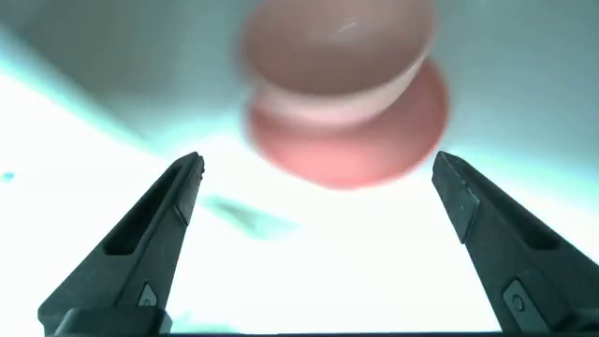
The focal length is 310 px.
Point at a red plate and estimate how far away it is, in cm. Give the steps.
Location: (354, 158)
Edge pixels: (257, 147), (446, 115)
Size in pixels = √((446 - 257)² + (147 - 115)²) = 192 px
Real size ≈ 16.4 cm
Distance from the camera = focal length × real size / size in pixels = 310 × 16.4 / 192 = 26.5 cm
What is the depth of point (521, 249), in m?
0.075
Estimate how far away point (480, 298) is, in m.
0.212
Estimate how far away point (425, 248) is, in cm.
22.8
